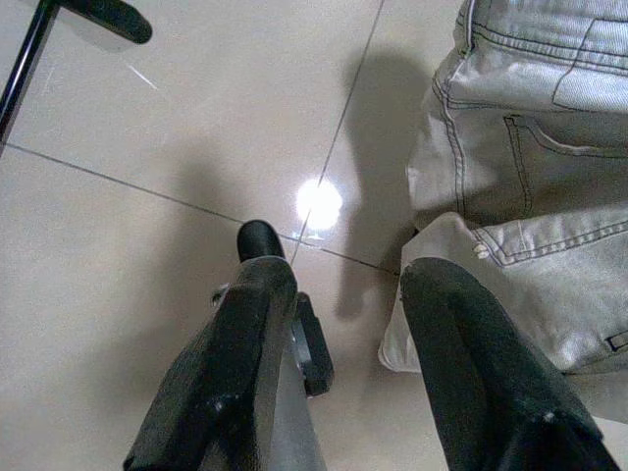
> Distance from camera to pixel (102, 95) minus distance to the jeans at (530, 177): what is it? I need it in inches.
About 8.9 inches.
> How far is pixel (85, 19) from me, looking through this camera? I need it in inches.
About 22.5 inches.
> Is pixel (558, 138) less than 30 inches out from the lens?
Yep.
> how far away is pixel (330, 80) from pixel (560, 255)
I need it in inches.
About 17.8 inches.
> Is pixel (255, 178) located more distant from the camera compared to pixel (404, 281)?
Yep.
